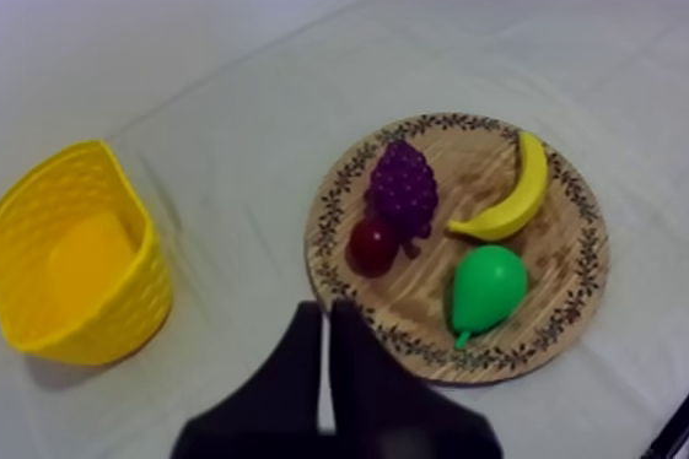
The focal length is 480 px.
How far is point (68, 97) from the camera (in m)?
0.579
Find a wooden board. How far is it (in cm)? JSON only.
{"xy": [467, 144], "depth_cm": 54.9}
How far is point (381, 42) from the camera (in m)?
0.690
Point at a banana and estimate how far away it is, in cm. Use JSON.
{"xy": [495, 223], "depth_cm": 45.9}
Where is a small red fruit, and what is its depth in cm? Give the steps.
Position in the image: (372, 244)
Edges: (373, 219), (373, 275)
Size in the image = 275 - 219 = 56 px
True size ≈ 5.6 cm
Distance = focal length · true size / size in the image = 480 · 5.6 / 56 = 48.0 cm
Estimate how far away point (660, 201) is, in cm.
45.4
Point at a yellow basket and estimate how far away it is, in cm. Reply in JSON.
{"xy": [74, 187], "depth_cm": 52.1}
